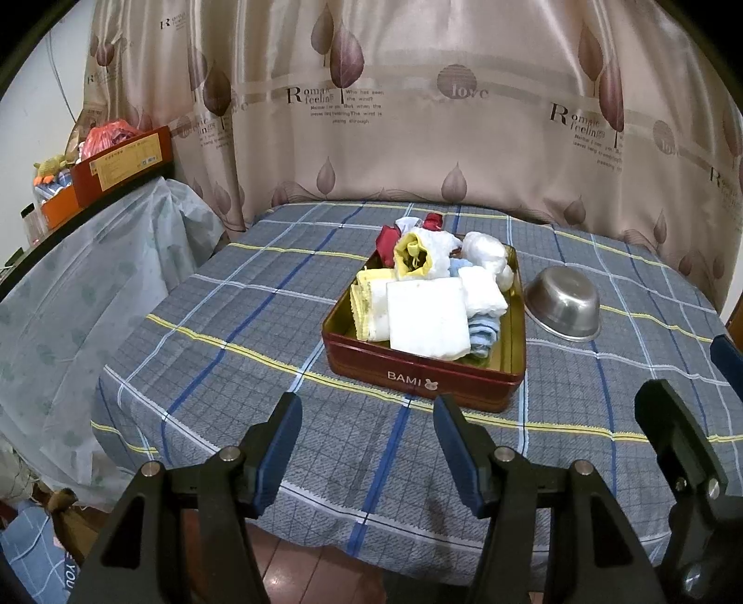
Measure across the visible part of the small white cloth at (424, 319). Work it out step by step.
Actual span ≈ 7.0 cm
Edges: (388, 322), (467, 317)
Span in pixels = sqrt((467 - 388)^2 + (322 - 317)^2) = 79 px
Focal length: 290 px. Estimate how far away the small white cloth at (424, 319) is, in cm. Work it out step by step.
Distance from the camera = focal length * actual span / span in pixels = 290 * 7.0 / 79 = 25.7 cm
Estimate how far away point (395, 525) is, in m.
0.156
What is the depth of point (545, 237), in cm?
45.5
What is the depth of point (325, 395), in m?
0.246
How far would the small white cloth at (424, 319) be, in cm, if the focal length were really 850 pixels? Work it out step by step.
Distance from the camera = focal length * actual span / span in pixels = 850 * 7.0 / 79 = 75.3 cm
